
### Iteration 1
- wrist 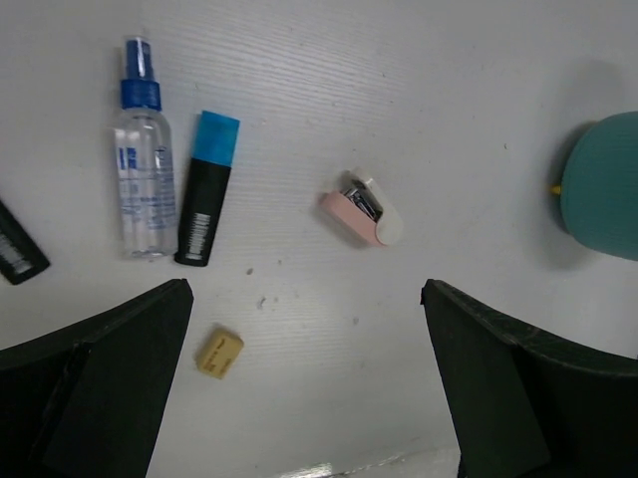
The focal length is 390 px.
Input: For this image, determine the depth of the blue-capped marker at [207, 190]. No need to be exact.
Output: 26 centimeters
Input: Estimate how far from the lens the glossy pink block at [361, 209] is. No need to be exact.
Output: 30 centimeters
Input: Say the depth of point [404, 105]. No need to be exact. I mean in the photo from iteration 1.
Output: 32 centimeters

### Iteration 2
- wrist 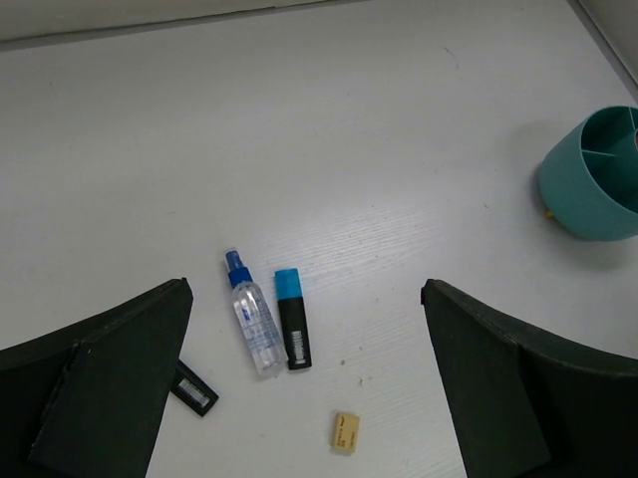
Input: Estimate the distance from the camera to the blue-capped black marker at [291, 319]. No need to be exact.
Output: 41 centimeters
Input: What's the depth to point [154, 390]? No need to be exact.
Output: 12 centimeters
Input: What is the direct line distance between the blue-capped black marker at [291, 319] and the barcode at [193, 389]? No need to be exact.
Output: 11 centimeters
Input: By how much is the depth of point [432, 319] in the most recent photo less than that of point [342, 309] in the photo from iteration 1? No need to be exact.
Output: 20 centimeters
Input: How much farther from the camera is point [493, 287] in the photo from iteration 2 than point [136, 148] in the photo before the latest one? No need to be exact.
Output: 23 centimeters
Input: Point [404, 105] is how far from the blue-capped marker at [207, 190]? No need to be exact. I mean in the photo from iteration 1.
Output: 18 centimeters
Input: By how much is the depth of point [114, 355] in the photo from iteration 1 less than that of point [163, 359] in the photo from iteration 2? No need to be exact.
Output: 3 centimeters
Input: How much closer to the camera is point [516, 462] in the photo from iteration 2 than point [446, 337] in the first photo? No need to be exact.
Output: 4 centimeters
